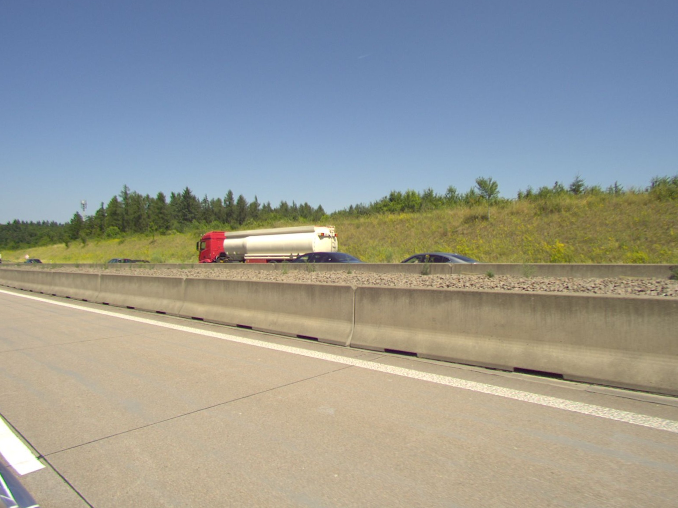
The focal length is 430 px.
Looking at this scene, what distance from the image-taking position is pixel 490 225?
3382cm

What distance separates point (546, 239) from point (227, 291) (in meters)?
25.8

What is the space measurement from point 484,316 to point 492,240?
2790cm

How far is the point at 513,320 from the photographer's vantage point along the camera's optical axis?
5.78 metres

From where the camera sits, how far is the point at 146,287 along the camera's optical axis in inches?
513

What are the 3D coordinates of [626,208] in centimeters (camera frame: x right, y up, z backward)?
(1903, 291, -2873)

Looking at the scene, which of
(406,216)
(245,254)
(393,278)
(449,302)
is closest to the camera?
(449,302)

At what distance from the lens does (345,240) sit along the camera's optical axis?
84.7 ft

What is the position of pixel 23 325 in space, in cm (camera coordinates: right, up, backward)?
(-755, -166, -1041)

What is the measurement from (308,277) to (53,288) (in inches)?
572

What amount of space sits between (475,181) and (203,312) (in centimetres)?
2828

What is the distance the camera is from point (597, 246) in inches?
1051

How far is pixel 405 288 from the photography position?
8.39m

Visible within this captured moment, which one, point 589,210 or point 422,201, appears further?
point 422,201

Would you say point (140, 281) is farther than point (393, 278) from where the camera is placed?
Yes

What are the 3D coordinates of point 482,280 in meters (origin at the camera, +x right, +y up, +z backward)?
(2.66, -0.49, -8.06)

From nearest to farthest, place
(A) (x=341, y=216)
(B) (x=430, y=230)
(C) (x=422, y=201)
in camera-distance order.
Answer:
(B) (x=430, y=230)
(C) (x=422, y=201)
(A) (x=341, y=216)

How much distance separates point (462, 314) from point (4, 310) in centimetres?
1477

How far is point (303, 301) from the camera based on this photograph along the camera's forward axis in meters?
8.28

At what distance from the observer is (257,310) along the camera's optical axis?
9251mm

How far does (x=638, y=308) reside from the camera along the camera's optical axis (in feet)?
16.2

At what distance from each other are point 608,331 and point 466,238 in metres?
29.8

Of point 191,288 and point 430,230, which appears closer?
point 191,288
